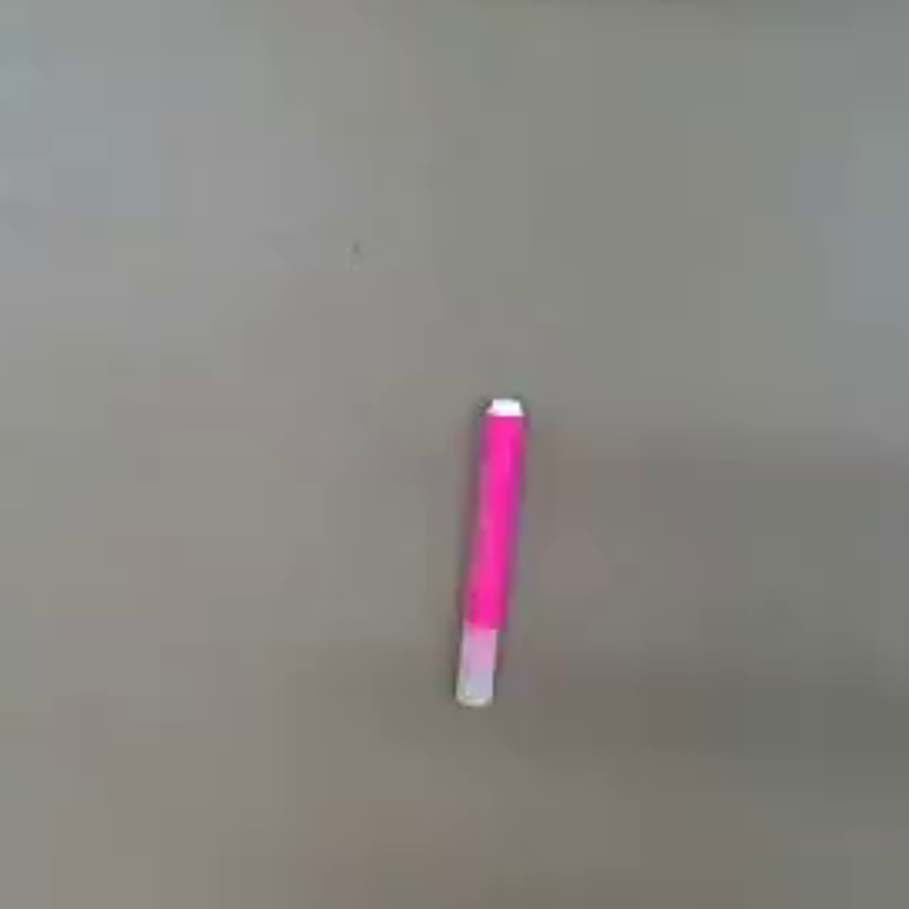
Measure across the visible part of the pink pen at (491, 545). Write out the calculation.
True span ≈ 13.2 cm
Endpoints: (476, 704), (505, 399)
Apparent span = √((505 − 476)² + (704 − 399)²) = 306 px
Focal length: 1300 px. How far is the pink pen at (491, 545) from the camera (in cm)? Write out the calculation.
Distance from the camera = focal length × true span / apparent span = 1300 × 13.2 / 306 = 56.1 cm
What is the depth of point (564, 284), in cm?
53.4
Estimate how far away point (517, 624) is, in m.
0.57
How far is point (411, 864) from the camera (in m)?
0.60
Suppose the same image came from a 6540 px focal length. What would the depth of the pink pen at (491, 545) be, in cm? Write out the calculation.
Distance from the camera = focal length × true span / apparent span = 6540 × 13.2 / 306 = 282.1 cm
